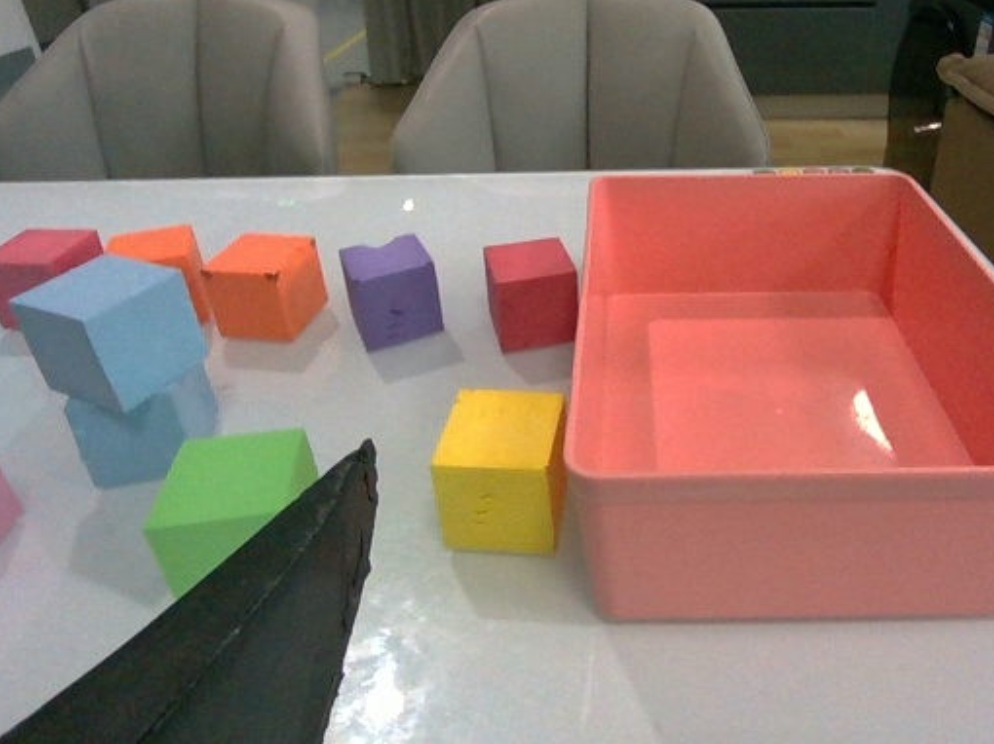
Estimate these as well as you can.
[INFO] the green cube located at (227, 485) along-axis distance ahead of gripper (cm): 19.8
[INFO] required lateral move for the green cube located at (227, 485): left
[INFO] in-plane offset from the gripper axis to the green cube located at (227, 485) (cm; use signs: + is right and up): [-19.1, -20.1]
